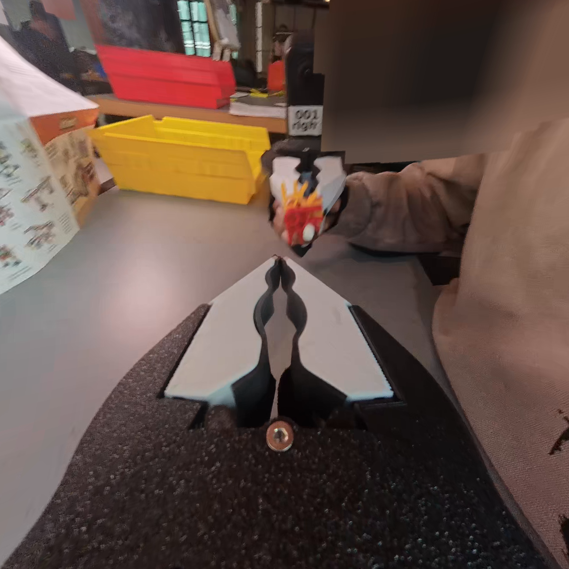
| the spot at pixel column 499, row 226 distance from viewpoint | 22.5 cm. |
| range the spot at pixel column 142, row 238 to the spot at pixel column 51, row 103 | 20.8 cm. |
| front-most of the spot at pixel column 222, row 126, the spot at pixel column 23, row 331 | The spot at pixel column 23, row 331. |
